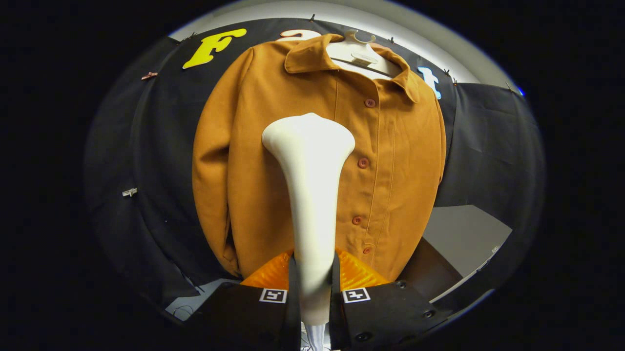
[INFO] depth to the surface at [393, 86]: 7 inches
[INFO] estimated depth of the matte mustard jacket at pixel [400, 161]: 8 inches
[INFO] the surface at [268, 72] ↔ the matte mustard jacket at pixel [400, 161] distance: 9 inches
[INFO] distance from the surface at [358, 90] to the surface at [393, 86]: 3 inches
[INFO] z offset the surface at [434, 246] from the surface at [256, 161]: 2 inches
